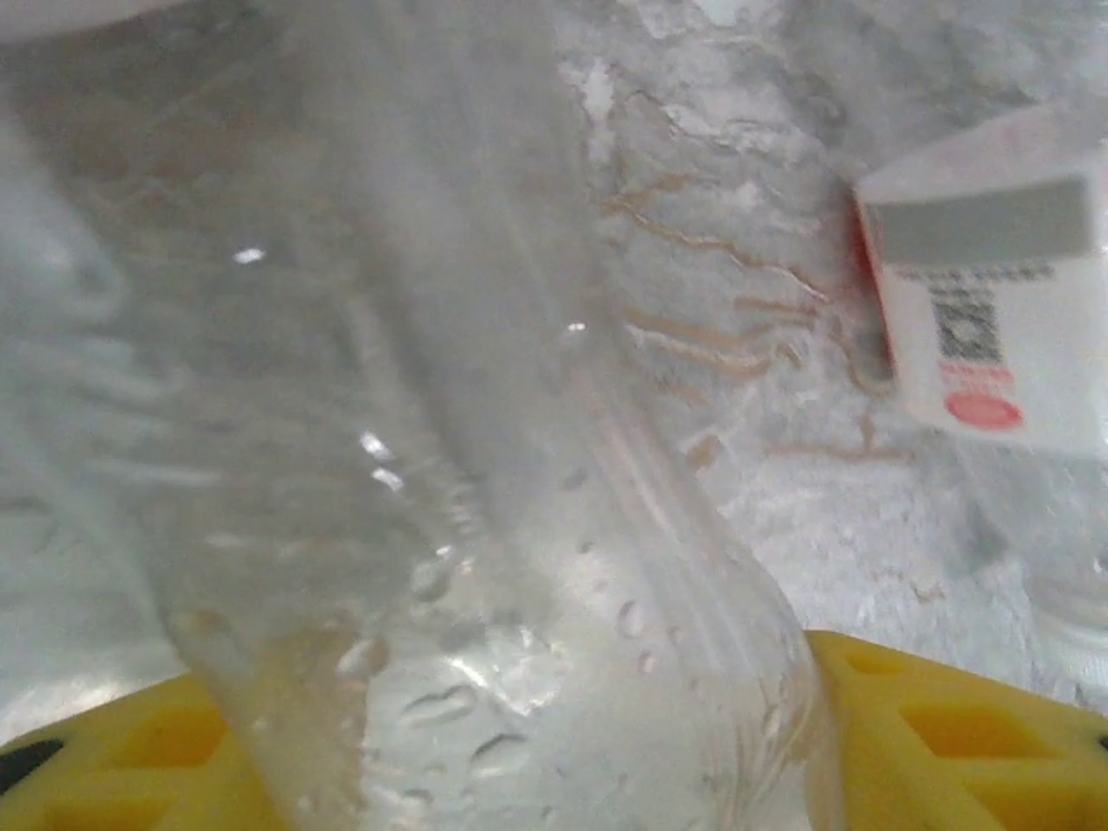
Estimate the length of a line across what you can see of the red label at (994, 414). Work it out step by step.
Real size ≈ 1.3 cm
Edges: (946, 400), (1022, 423)
Apparent size = √((1022 − 946)² + (423 − 400)²) = 79 px
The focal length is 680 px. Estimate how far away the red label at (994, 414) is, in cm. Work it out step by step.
Depth = focal length × real size ÷ apparent size = 680 × 1.3 ÷ 79 = 11.2 cm
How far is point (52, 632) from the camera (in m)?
0.095
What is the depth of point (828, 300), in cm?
14.4
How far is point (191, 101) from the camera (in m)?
0.092
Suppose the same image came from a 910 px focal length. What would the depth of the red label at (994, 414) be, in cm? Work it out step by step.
Depth = focal length × real size ÷ apparent size = 910 × 1.3 ÷ 79 = 15.0 cm
